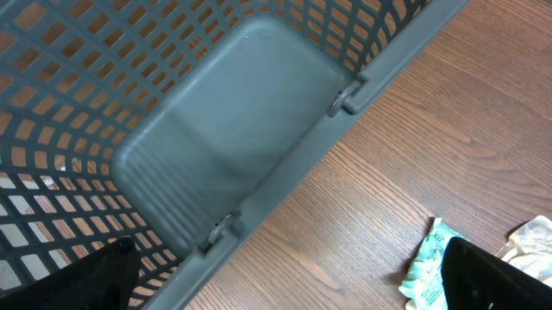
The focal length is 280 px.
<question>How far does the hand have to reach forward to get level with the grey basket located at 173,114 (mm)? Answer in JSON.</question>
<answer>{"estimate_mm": 361}</answer>
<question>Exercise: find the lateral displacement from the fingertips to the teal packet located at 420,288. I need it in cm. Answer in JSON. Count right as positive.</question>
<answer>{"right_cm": 18.5}</answer>
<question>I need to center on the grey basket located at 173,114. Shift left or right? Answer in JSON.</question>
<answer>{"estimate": "left"}</answer>
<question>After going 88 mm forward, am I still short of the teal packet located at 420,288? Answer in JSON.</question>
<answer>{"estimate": true}</answer>
